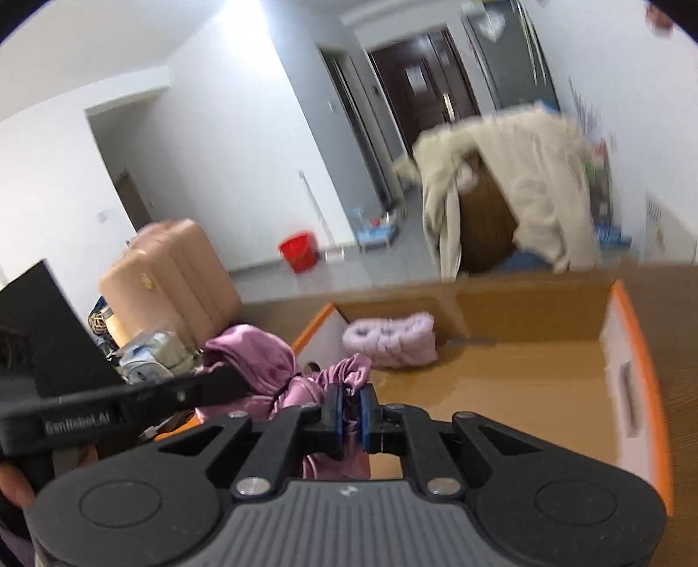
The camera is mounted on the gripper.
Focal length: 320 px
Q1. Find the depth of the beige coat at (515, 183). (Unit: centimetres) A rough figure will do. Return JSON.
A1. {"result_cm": 75}

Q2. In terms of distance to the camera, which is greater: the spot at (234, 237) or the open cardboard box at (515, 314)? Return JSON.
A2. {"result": "spot at (234, 237)"}

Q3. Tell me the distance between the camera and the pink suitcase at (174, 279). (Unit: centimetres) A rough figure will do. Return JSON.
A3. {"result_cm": 50}

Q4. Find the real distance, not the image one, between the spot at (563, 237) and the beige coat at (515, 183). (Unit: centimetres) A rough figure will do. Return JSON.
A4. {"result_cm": 19}

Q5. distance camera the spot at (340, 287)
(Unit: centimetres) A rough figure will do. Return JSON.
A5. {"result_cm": 240}

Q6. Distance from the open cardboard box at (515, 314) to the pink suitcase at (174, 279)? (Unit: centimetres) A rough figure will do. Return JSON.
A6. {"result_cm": 52}

